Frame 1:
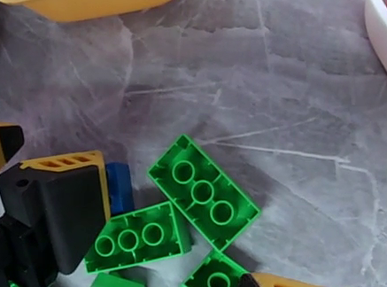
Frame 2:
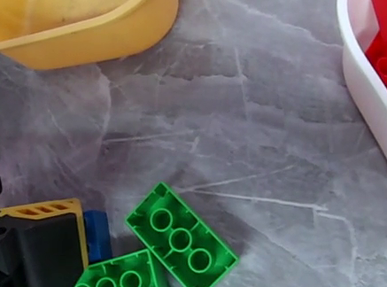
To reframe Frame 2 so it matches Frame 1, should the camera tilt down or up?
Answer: down
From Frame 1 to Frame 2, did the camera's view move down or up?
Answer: up
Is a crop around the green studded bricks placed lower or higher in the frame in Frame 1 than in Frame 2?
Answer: higher
